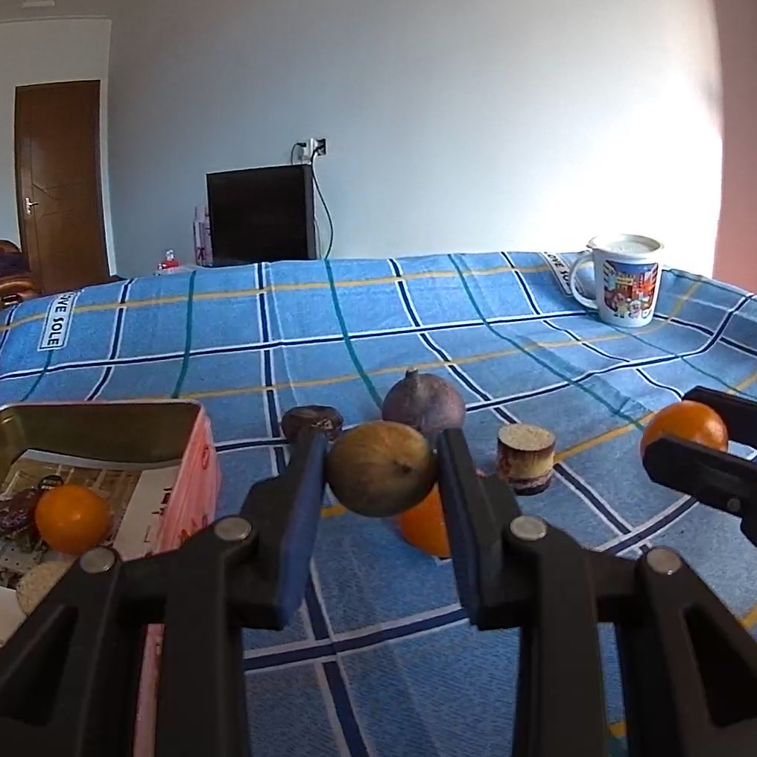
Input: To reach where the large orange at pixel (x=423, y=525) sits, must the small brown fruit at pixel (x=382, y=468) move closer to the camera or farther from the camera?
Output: farther
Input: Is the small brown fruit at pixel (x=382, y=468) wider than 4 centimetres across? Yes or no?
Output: no
